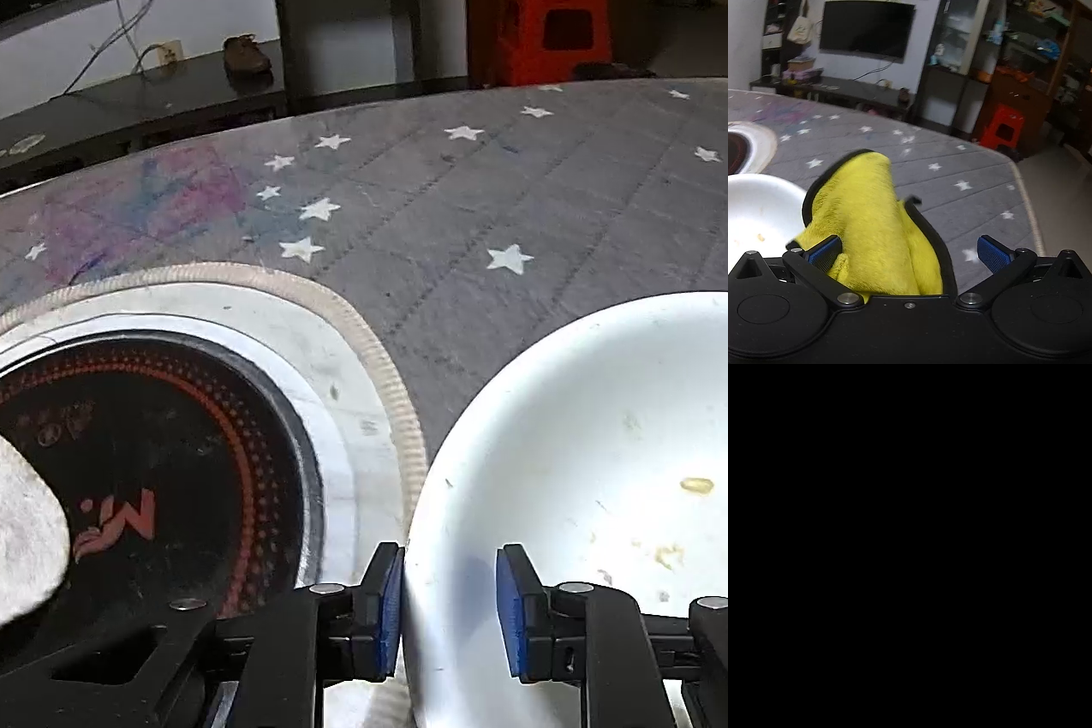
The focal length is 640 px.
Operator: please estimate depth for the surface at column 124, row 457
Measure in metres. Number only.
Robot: 0.25
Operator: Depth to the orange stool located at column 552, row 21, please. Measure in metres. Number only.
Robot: 1.79
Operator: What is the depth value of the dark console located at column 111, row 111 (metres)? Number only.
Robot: 1.72
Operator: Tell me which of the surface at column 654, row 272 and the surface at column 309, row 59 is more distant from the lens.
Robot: surface at column 309, row 59
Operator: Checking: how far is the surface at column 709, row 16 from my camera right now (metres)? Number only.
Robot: 3.18
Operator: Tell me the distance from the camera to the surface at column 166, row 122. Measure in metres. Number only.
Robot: 1.59
